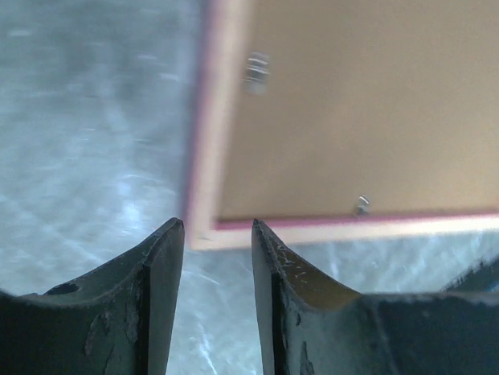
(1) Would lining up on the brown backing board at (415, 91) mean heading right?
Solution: yes
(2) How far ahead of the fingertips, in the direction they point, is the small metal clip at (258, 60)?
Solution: 0.109 m forward.
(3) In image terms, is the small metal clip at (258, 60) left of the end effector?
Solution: no
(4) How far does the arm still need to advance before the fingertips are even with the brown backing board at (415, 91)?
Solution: Approximately 0.136 m.
